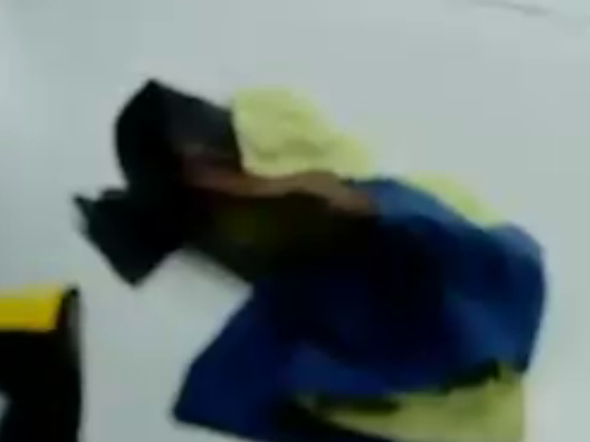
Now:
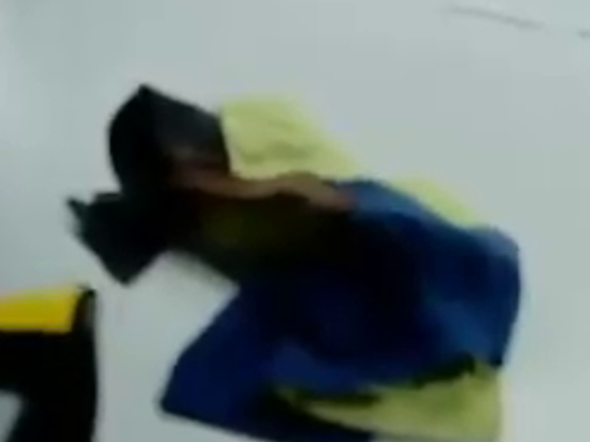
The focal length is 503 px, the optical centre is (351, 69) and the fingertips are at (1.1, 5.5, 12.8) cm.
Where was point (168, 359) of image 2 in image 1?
[181, 365]
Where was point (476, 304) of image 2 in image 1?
[499, 307]
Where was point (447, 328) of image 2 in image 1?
[470, 332]
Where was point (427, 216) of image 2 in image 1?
[448, 216]
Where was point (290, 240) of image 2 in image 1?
[304, 239]
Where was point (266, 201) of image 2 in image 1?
[280, 200]
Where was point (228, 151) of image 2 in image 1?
[240, 148]
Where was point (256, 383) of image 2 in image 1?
[274, 390]
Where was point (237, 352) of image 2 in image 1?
[253, 357]
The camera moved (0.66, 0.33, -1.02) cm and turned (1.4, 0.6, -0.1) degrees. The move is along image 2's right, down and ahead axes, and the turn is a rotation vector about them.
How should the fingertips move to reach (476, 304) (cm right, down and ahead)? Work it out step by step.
Same point in image 1: (499, 307)
Lens distortion: too large to triangulate
Estimated depth ≈ 20.5 cm
Right of the camera ≈ 5.7 cm
Down from the camera ≈ 10.7 cm
Offset = (right, down, depth) - fingertips = (5.7, 10.7, 20.5) - (1.1, 5.5, 12.8) = (4.6, 5.2, 7.7) cm
If I closed now, would that point be between the fingertips? no
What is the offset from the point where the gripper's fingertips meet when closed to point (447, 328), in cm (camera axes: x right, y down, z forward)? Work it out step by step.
Same point in image 1: (470, 332)
Lens distortion: too large to triangulate
Estimated depth ≈ 18.6 cm
Right of the camera ≈ 4.0 cm
Down from the camera ≈ 10.8 cm
Offset = (right, down, depth) - fingertips = (4.0, 10.8, 18.6) - (1.1, 5.5, 12.8) = (2.9, 5.3, 5.8) cm
If I closed now, would that point be between the fingertips? no
